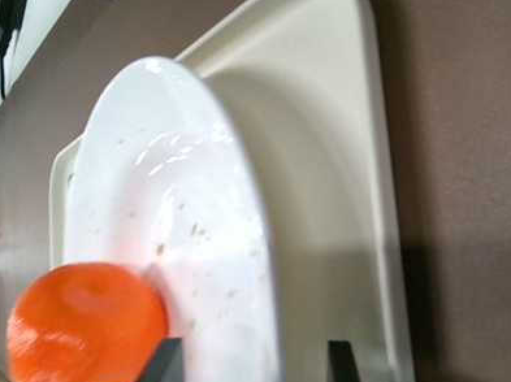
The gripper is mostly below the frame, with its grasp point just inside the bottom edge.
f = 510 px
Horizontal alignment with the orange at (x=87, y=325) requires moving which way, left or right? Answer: left
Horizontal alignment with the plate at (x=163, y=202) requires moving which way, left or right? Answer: left
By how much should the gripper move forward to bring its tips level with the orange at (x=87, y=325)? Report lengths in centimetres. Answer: about 5.4 cm
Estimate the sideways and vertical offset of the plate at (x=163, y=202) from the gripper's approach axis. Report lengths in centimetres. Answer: 5.1 cm to the left, then 4.1 cm up
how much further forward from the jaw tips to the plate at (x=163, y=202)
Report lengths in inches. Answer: about 3.7 in
